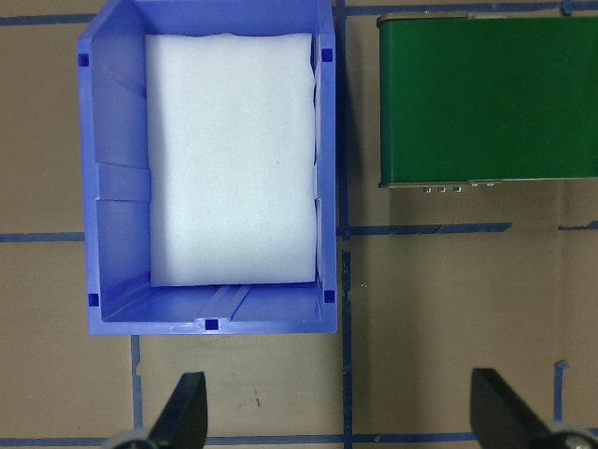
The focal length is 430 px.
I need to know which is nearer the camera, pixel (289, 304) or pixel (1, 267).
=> Pixel (289, 304).
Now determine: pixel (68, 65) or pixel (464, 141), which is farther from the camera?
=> Pixel (68, 65).
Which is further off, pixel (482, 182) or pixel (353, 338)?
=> Pixel (353, 338).
